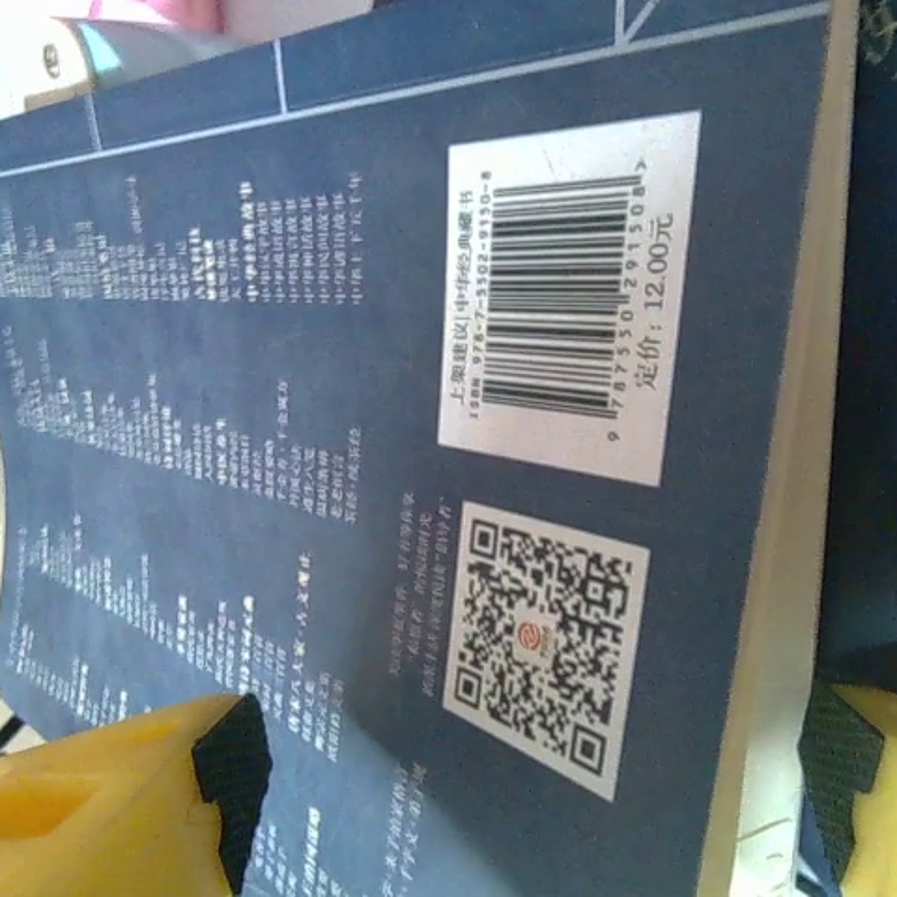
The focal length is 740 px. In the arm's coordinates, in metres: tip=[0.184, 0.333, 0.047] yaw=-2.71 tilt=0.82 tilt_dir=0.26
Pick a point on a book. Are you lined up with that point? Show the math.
Book: pixel (408, 326)
Going straight down, the gripper lands at: (533, 728)
Offset right in the picture ≈ -0.021 m
Offset up in the picture ≈ 0.049 m
Picture right, in the arm's axes = (cos(yaw), sin(yaw)) = (cos(-2.71), sin(-2.71)) = (-0.908, -0.418)
Picture up, in the arm's axes = (-sin(yaw), cos(yaw)) = (0.418, -0.908)
Move = offset right * picture right + offset up * picture up = -0.021 * (-0.908, -0.418) + 0.049 * (0.418, -0.908) = (0.040, -0.036) m
Target = tip + move = (0.184, 0.333) + (0.040, -0.036) = (0.224, 0.297) m
Length of the move = sqrt(0.040^2 + (-0.036)^2) = 0.054 m
Lined up (within 0.02 m)? 0.054 >= 0.02, so no
